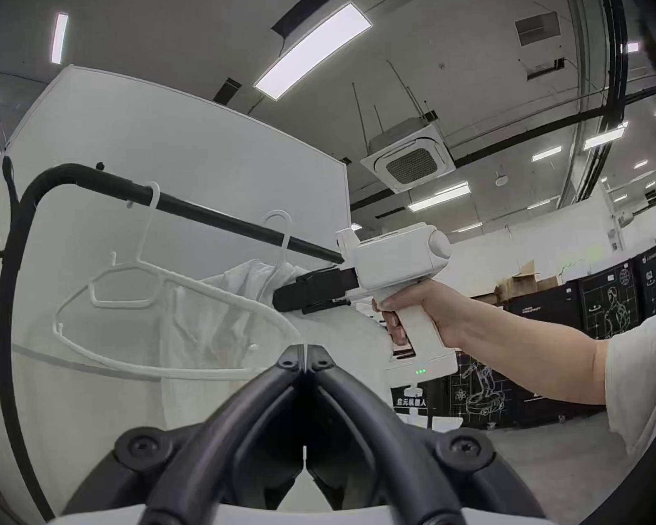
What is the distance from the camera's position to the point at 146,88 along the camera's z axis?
0.447 metres

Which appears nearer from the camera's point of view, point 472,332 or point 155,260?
point 472,332

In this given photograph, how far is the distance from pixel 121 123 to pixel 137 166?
0.539ft

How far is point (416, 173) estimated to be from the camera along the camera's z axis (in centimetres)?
289.8

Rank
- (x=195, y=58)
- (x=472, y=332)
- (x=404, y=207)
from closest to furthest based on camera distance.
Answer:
(x=472, y=332) < (x=195, y=58) < (x=404, y=207)

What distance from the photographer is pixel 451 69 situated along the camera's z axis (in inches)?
103.39

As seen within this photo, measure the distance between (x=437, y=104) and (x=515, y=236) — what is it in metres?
2.938

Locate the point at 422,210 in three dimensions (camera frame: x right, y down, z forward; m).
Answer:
(1.965, -1.048, 4.616)

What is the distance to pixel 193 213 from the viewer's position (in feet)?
0.862

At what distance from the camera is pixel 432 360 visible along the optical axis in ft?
0.776

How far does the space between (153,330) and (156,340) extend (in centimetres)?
2.3

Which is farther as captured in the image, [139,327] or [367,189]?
[367,189]

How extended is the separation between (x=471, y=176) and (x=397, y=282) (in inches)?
171.81

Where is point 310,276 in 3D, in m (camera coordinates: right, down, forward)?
(-0.021, 0.016, 0.285)

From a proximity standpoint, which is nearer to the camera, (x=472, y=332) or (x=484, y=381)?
(x=472, y=332)

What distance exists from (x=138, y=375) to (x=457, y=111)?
4986 mm

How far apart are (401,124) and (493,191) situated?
8.304ft

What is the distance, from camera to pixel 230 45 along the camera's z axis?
7.922ft

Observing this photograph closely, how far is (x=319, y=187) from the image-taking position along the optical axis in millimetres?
834

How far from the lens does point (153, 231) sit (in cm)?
44.1

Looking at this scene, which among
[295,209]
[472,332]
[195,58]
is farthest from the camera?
[195,58]

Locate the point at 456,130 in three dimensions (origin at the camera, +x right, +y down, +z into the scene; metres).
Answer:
(2.545, -2.472, 3.695)

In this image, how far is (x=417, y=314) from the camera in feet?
0.853
